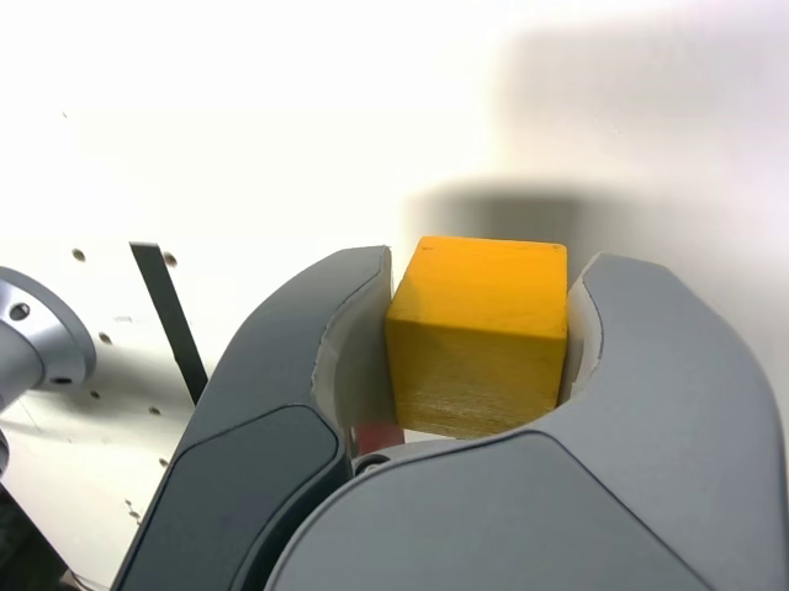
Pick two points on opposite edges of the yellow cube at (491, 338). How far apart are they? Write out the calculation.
True span ≈ 3.8 cm
Opposite edges: (386, 332), (565, 343)
Span in the image = sqrt((565 - 386)^2 + (343 - 332)^2) = 179 px
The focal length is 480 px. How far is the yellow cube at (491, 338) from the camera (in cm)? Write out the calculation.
Distance = focal length * true span / span in the image = 480 * 3.8 / 179 = 10.2 cm
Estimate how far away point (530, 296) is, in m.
0.108
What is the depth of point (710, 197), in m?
0.194
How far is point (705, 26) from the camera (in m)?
0.164
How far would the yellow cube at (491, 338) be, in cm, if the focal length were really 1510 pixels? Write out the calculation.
Distance = focal length * true span / span in the image = 1510 * 3.8 / 179 = 32.1 cm
